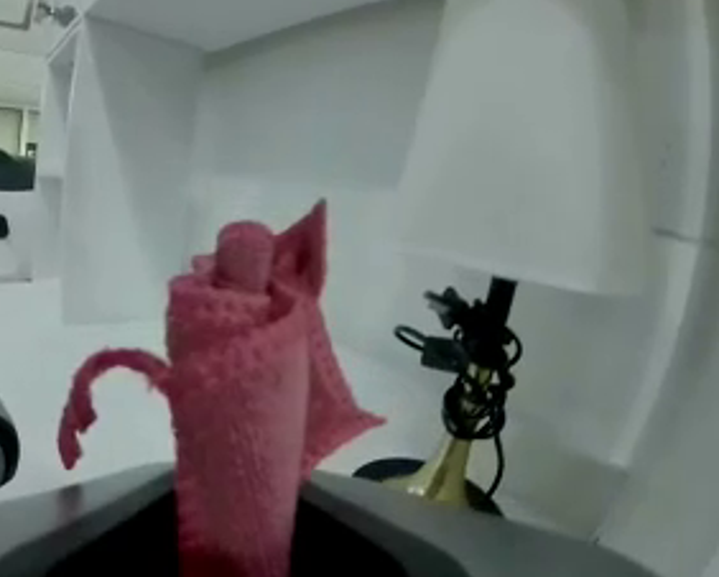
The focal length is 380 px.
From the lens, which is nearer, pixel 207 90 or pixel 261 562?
pixel 261 562

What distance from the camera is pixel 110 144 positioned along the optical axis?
480 millimetres

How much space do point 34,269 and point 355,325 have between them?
0.71 meters

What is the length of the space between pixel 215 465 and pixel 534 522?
0.36m

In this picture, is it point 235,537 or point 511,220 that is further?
point 511,220

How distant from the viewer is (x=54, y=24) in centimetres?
51.9

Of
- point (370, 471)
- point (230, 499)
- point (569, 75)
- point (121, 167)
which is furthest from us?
point (121, 167)

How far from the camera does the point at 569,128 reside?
163 mm

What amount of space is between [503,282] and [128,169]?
55.2 centimetres

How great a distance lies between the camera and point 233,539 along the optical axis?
6.9 cm

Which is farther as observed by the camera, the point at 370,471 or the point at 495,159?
the point at 370,471

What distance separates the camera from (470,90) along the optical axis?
0.18 m

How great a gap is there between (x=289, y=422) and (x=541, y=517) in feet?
1.20

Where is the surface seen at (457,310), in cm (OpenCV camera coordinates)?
(6.2, 1.3, 25.1)

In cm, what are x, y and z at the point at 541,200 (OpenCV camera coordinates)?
(7.9, -3.6, 16.7)

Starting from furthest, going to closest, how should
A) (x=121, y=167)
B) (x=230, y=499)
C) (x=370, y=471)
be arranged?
(x=121, y=167) > (x=370, y=471) > (x=230, y=499)

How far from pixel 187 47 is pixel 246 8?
7.43 inches

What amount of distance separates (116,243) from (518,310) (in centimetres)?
56.1

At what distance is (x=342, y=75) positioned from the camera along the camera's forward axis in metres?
0.45

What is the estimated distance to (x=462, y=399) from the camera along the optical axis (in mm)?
259

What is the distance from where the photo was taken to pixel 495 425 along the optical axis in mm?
251

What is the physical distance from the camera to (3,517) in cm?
4.5

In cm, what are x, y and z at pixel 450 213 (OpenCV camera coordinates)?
(4.3, -3.5, 18.7)
